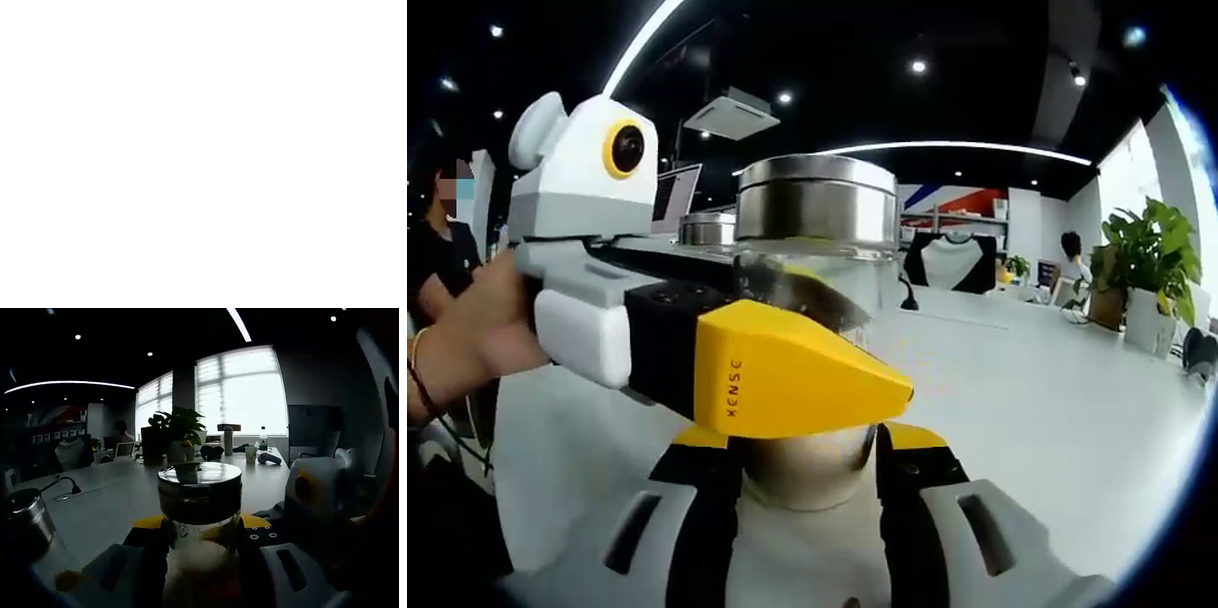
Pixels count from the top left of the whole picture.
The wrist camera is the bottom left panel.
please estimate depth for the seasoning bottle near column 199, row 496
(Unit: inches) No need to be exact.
Around 3in
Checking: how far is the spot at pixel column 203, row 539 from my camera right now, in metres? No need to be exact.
Around 0.07m
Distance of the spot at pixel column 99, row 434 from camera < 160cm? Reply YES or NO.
NO
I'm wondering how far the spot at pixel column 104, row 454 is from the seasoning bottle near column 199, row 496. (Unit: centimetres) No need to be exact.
Around 283cm
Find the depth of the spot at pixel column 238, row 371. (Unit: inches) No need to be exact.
Around 82in
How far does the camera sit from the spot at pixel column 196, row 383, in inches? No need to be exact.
Around 99in
